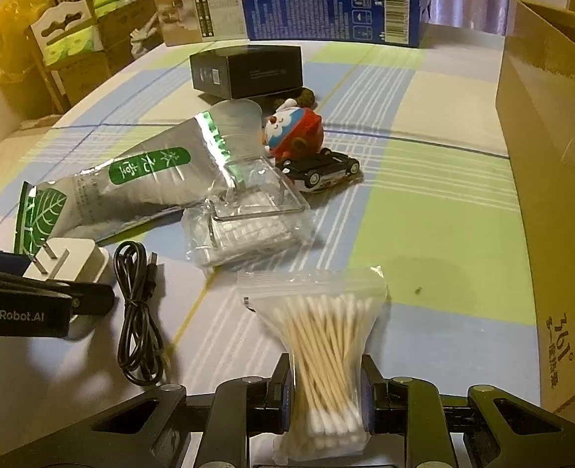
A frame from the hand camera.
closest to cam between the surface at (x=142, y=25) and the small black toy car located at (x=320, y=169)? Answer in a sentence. Between the surface at (x=142, y=25) and the small black toy car located at (x=320, y=169), the one that comes first in depth is the small black toy car located at (x=320, y=169).
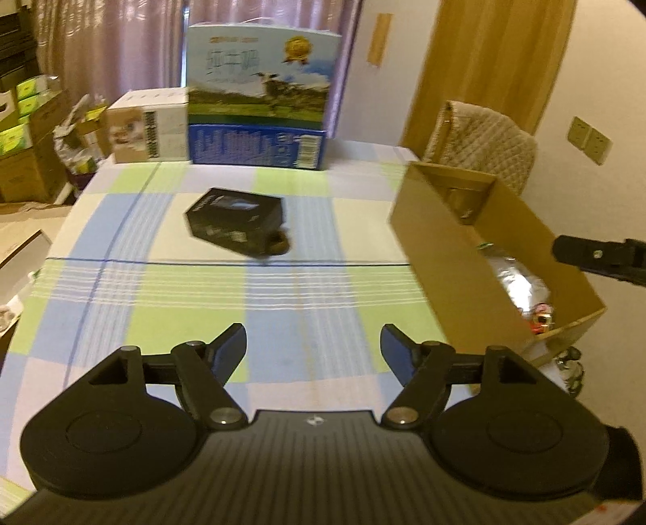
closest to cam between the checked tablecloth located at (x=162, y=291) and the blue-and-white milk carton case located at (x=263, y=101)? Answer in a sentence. Between the checked tablecloth located at (x=162, y=291) and the blue-and-white milk carton case located at (x=263, y=101), the one that comes first in depth is the checked tablecloth.
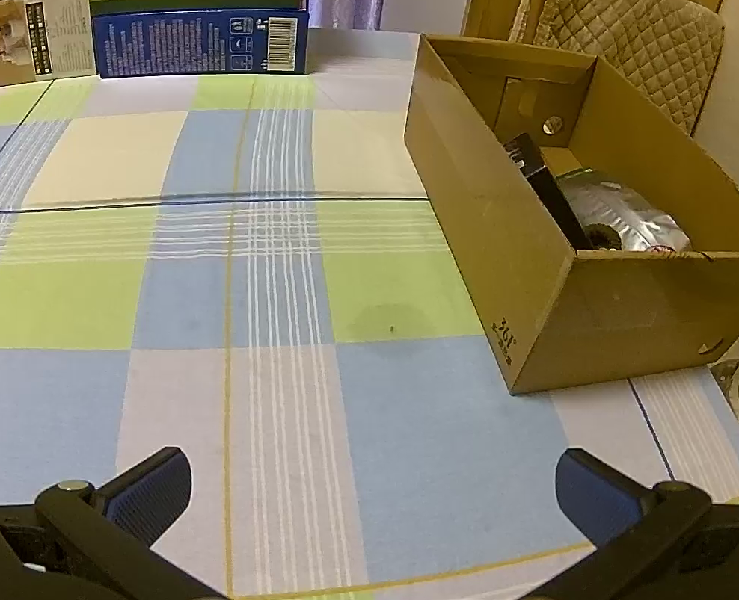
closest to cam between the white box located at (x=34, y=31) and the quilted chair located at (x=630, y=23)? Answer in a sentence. Between the white box located at (x=34, y=31) and the quilted chair located at (x=630, y=23), the one that comes first in depth is the white box.
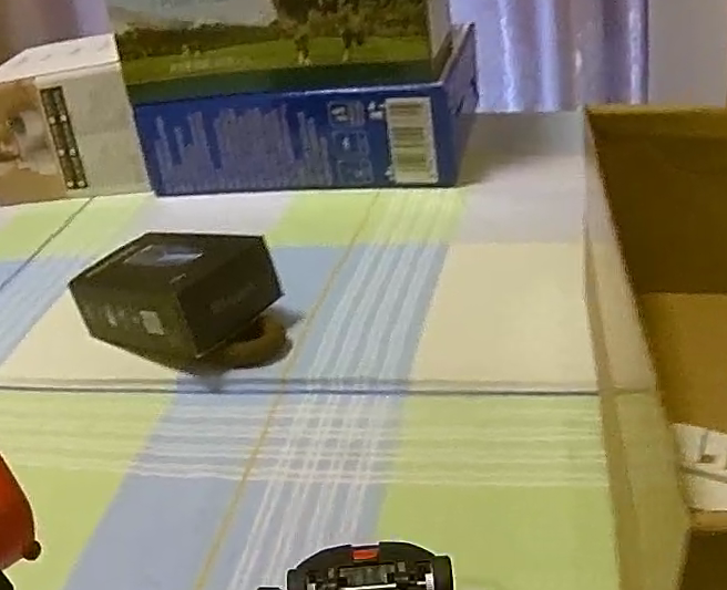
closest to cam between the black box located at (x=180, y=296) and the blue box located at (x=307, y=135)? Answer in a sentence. Between the black box located at (x=180, y=296) and the blue box located at (x=307, y=135), the one that comes first in depth is the black box.
